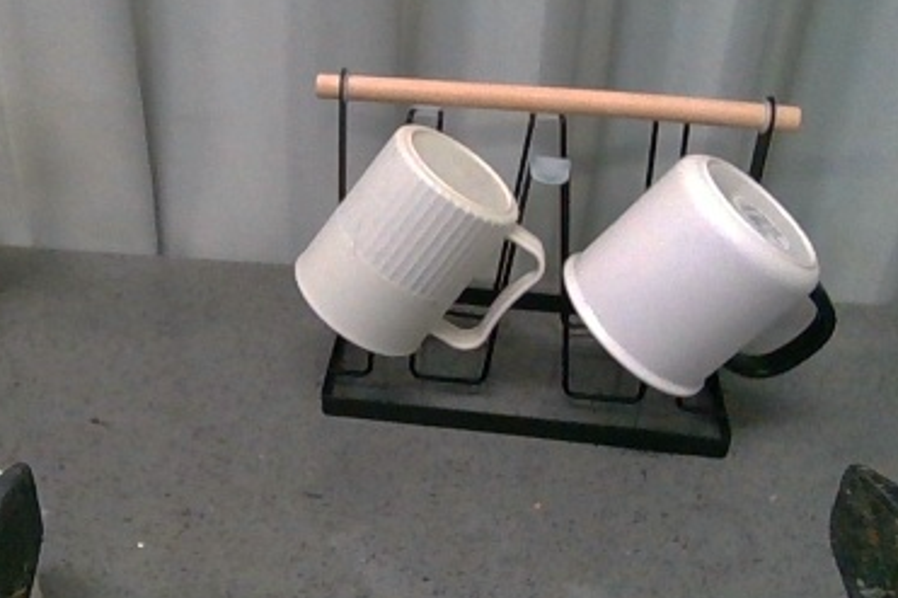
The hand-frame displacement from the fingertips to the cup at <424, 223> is 0.03 m to the right, 0.14 m down and 0.34 m forward.
